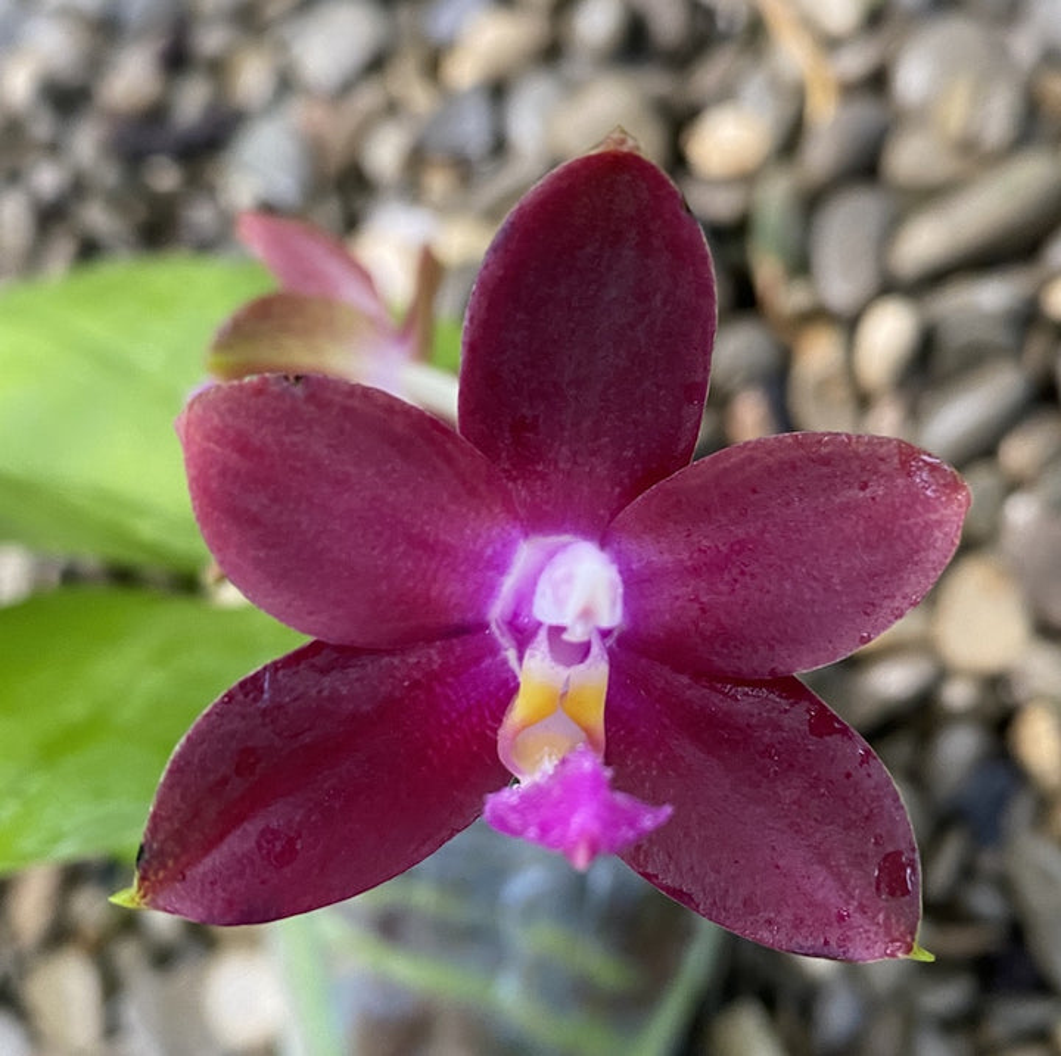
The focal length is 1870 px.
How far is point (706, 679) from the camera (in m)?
0.13
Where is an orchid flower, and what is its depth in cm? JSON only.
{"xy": [556, 606], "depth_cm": 12.5}
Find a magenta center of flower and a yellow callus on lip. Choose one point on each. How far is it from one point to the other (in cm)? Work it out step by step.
Magenta center of flower: pixel (563, 704), depth ≈ 12.3 cm
Yellow callus on lip: pixel (554, 709), depth ≈ 12.3 cm
Offset in the image plane ≈ 0.1 cm
Depth offset = 12.3 − 12.3 = 0.0 cm
Total distance = √(offset in the image plane² + depth offset²) = √(0.1² + 0.0²) = 0.1 cm
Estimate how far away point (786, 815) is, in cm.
12.4
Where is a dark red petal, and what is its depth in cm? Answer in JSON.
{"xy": [588, 340], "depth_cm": 11.9}
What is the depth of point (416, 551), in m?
0.12
